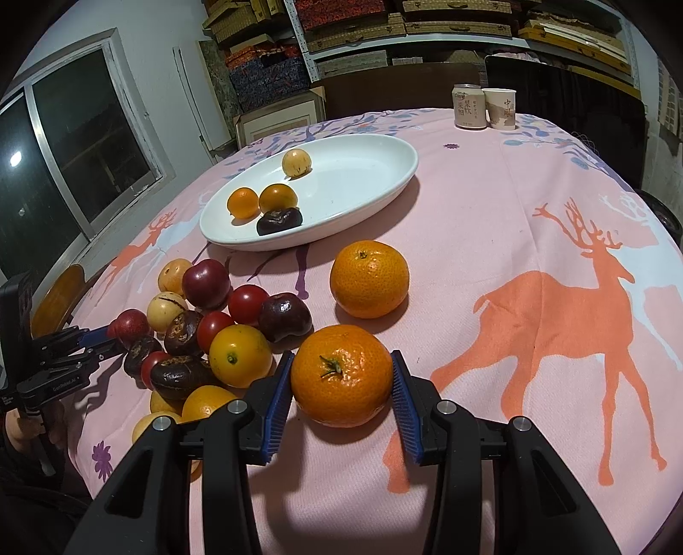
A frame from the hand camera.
1. To slide the paper cup toward the centre of the photo, which side of it should I push, right or left?
right
2. Suppose the paper cup is pushed on its left side, camera view. Does it slide toward the mandarin located at 342,380?
no
3. A time-of-flight sensor at the camera times light round trips. Which gives the longer round trip: the mandarin located at 342,380 or the paper cup?
the paper cup
4. Towing the paper cup and the mandarin located at 342,380 away from the lens together, is the mandarin located at 342,380 the trailing one?
yes
